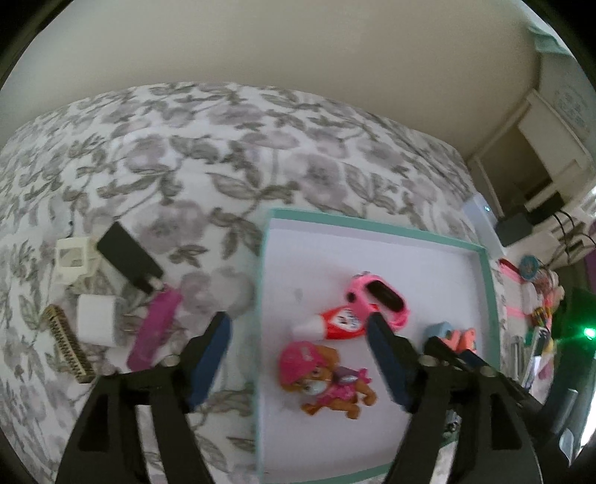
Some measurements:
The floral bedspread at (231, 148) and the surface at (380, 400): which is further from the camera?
floral bedspread at (231, 148)
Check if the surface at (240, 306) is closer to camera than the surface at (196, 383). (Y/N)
N
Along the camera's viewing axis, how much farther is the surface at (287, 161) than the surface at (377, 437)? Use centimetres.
8.3
